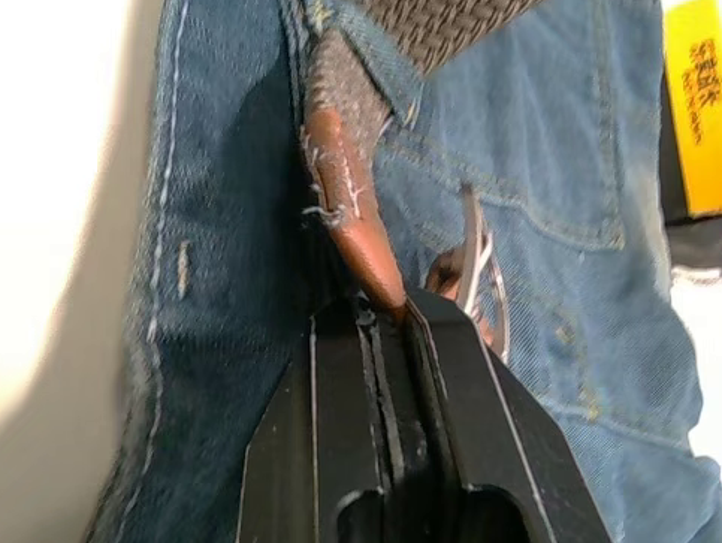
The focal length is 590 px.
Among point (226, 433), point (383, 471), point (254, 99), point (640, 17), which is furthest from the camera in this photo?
point (640, 17)

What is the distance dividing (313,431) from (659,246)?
0.32 meters

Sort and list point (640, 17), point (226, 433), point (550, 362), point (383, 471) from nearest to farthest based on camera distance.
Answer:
point (383, 471), point (226, 433), point (550, 362), point (640, 17)

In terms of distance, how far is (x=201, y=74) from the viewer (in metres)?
0.10

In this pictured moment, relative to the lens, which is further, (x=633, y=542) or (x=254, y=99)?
(x=633, y=542)

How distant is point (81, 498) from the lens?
0.08m

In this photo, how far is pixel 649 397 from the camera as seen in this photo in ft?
0.96

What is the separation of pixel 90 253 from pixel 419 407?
0.05 meters

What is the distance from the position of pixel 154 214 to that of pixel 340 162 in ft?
0.10

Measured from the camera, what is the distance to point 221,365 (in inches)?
3.56

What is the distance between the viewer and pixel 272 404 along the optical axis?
0.227 feet

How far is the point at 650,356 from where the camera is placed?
302mm

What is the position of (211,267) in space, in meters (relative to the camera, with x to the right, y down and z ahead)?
(-0.024, -0.001, 0.092)

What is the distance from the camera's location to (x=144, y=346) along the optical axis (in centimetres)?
8.4

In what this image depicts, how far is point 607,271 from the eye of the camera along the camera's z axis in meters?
0.30

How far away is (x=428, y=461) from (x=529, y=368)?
0.458 feet

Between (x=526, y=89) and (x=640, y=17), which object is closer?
(x=526, y=89)

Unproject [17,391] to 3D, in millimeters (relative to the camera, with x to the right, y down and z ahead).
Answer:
(-45, 15, 74)

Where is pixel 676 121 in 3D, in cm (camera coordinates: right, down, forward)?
(24.7, -11.7, 47.2)

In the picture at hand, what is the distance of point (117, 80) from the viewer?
95 mm

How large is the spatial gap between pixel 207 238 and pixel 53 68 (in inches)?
1.33

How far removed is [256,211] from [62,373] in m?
0.04

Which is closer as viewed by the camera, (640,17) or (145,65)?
(145,65)
